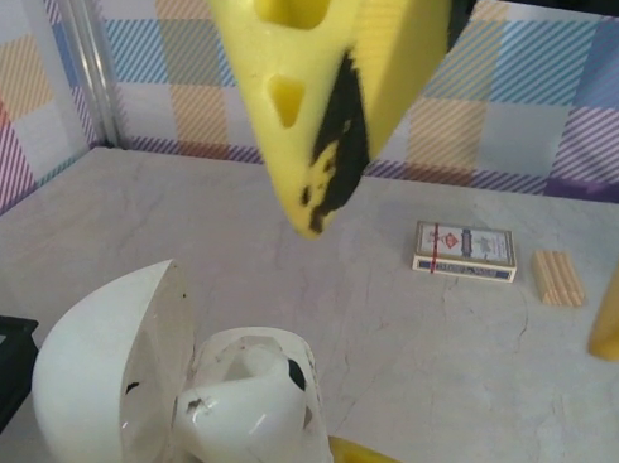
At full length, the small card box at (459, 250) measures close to 0.086 m.
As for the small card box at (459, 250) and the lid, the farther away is the small card box.
